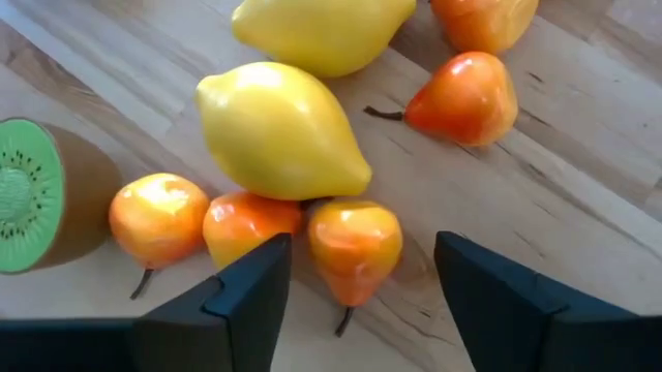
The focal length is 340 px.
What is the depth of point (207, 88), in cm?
10.5
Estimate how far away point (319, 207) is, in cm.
12.0
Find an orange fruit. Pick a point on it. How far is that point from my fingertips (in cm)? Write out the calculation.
Where the fingertips would meet: at (371, 243), depth ≈ 10.9 cm
Orange fruit: at (354, 246), depth ≈ 10.3 cm
Forward = object depth - fingertip depth = 10.3 - 10.9 = -0.6 cm
Right of the fingertips ≈ -0.6 cm
Down from the fingertips ≈ 0.0 cm
Distance = sqrt(forward^2 + right^2 + down^2) = sqrt((-0.6)^2 + (-0.6)^2 + 0.0^2) = 0.8 cm
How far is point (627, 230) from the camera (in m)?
0.12
